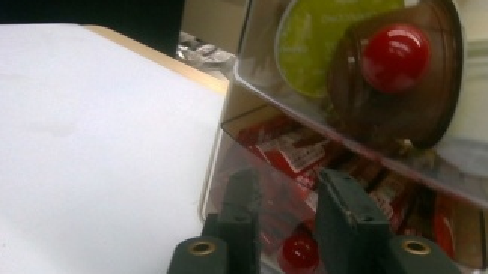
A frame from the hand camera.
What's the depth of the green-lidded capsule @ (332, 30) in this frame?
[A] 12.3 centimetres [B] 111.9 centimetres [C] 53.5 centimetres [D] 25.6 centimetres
[A]
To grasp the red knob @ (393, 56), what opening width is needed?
1.7 centimetres.
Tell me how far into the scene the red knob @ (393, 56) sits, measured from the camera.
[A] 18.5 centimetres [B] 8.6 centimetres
[B]
